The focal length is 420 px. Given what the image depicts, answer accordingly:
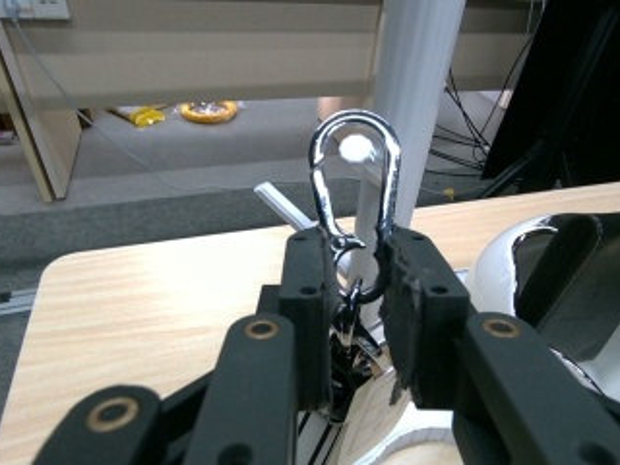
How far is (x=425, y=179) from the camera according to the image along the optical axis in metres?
1.895

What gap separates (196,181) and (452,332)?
1.777 meters

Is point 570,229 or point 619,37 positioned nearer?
point 570,229

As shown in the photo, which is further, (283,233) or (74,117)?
(74,117)

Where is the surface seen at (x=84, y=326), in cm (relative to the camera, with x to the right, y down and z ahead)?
(-16.8, 7.0, 31.7)

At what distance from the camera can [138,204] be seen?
5.260ft

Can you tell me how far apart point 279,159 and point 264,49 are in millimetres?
591

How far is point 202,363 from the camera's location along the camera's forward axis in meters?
0.297

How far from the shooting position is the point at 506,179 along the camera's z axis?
1.482 metres

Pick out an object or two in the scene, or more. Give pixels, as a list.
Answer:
- silver carabiner (355, 198)
- short white peg (355, 148)

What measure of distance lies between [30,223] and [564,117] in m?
1.804

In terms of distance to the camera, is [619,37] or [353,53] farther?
[353,53]

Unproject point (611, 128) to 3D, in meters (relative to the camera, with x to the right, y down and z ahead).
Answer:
(0.910, -0.313, 1.235)

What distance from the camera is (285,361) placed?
6.2cm

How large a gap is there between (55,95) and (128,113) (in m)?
0.860

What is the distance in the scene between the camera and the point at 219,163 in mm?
1888

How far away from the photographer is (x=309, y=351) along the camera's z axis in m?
0.079

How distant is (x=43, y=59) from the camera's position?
128.9cm
